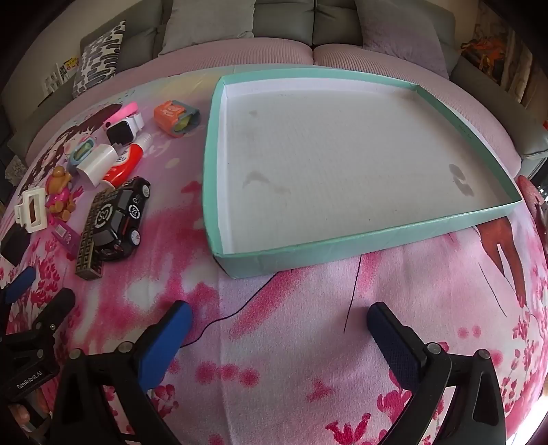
(1) Which one's further back, pixel 108,314 or pixel 229,94?
Solution: Pixel 229,94.
(2) Pixel 169,288 — depth? Say it as you would aloud.
Solution: One hundred eight millimetres.
(3) Please tell me whether pixel 426,330 or pixel 137,199 is farther from the camera.
Solution: Pixel 137,199.
(4) Do you think pixel 331,193 or pixel 291,262 is closer to the camera?
Solution: Pixel 291,262.
(5) how far away is pixel 108,314 from pixel 137,199
Say it as you would aloud.
Solution: Eighty-three millimetres.
